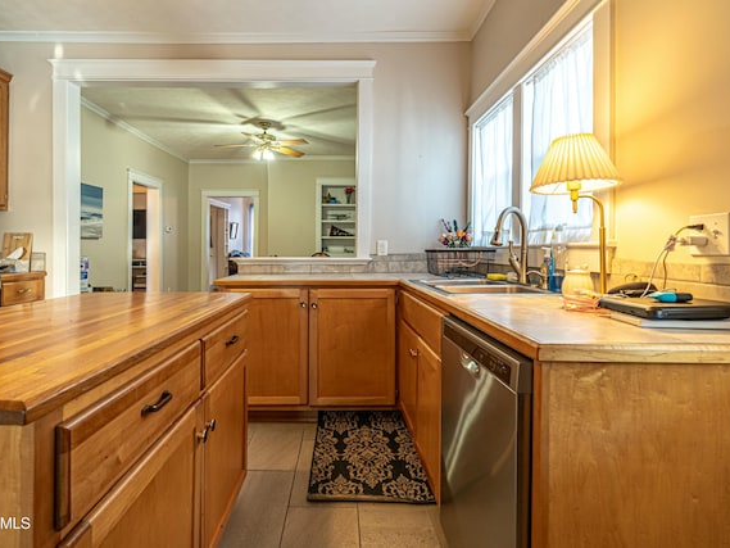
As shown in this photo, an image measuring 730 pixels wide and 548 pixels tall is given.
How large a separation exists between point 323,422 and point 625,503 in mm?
1977

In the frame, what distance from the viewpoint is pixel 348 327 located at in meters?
2.49

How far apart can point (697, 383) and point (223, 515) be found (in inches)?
52.0

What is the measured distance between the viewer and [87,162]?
4627mm

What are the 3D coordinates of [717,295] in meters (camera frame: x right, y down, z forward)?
(0.88, 0.05, 1.03)

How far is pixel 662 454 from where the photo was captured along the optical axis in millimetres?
757

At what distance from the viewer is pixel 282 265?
3.06 metres

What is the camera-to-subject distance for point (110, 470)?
2.22 ft

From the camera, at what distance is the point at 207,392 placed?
3.79ft

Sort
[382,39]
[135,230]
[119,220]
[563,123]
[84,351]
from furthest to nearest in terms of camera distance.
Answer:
[135,230], [119,220], [382,39], [563,123], [84,351]

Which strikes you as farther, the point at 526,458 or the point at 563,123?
the point at 563,123

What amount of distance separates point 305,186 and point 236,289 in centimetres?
470

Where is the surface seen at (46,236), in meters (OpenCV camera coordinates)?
(-2.30, -0.27, 3.12)

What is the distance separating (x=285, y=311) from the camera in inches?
97.9

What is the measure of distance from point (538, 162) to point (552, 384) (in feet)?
5.29

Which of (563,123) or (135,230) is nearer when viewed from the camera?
(563,123)

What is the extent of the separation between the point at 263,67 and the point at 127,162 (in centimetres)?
333

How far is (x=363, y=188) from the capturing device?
120 inches

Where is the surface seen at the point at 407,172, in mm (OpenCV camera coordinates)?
(311, -737, 3064)

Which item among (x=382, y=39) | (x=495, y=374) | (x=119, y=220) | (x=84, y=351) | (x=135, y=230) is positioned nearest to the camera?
(x=84, y=351)

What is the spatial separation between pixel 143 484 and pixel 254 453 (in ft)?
4.93

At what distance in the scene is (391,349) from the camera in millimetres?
2493

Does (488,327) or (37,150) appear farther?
(37,150)
